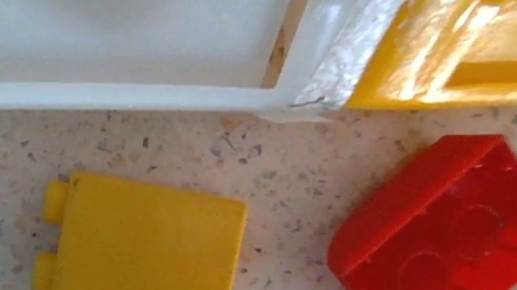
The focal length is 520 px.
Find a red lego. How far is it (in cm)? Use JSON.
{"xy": [459, 227], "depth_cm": 11.3}
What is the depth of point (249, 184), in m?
0.127
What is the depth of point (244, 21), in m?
0.078
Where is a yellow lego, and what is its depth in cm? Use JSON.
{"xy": [147, 254], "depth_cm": 10.9}
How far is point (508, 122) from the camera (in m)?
0.137
